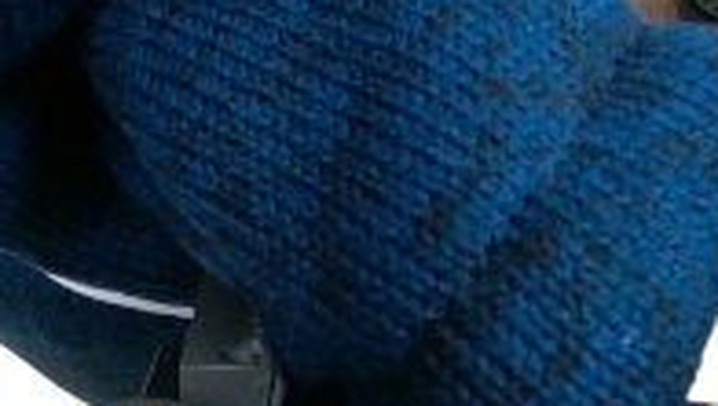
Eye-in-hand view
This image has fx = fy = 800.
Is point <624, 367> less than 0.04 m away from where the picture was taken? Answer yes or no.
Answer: No
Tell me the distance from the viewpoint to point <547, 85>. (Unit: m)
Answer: 0.070
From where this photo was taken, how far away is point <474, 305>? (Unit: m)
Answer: 0.065
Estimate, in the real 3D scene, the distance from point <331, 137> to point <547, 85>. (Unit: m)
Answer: 0.019
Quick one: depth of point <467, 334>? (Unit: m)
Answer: 0.065
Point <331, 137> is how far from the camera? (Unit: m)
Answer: 0.069
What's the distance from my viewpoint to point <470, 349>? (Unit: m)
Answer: 0.065
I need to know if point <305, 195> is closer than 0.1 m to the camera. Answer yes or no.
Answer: Yes
